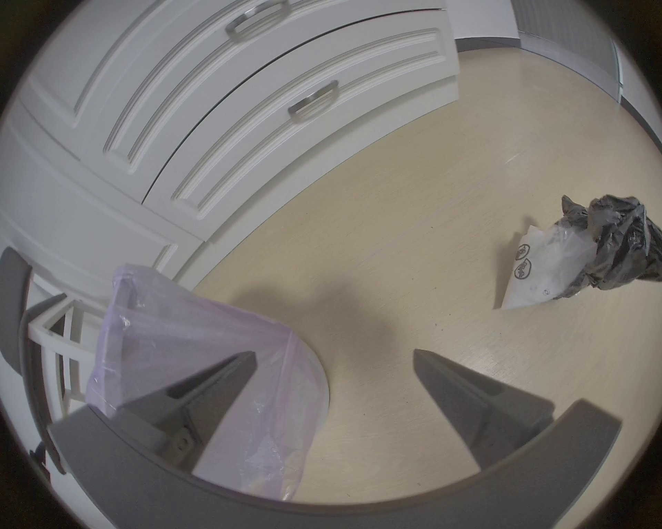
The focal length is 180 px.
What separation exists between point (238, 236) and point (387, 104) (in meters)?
0.484

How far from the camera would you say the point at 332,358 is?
0.239 meters

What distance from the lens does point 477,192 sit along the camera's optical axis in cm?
22.5

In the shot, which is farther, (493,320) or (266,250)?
(266,250)

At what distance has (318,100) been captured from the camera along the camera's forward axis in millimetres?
260

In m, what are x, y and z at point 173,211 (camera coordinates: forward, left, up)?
(0.306, 0.348, 0.117)

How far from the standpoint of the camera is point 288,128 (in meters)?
0.288

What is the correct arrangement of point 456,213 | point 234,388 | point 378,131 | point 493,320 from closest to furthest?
1. point 234,388
2. point 493,320
3. point 456,213
4. point 378,131

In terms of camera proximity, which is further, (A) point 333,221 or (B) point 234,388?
(A) point 333,221

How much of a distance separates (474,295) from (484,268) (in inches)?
1.53

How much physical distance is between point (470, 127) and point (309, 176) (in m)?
0.393

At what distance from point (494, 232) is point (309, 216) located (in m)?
0.335

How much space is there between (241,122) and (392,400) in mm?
485

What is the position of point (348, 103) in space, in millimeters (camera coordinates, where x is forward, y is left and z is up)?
(280, -34, 322)

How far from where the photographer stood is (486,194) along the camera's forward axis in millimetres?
217

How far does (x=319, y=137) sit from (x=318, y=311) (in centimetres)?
34.0

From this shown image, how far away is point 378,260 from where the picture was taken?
0.870 ft

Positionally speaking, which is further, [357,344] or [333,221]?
[333,221]

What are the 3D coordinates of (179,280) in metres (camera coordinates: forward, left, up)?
(0.456, 0.477, -0.050)

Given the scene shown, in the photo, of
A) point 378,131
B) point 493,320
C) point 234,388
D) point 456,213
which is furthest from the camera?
point 378,131

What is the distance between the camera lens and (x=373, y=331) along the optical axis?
22.9 cm

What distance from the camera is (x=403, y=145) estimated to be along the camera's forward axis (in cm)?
33.3

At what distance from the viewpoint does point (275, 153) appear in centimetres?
31.6
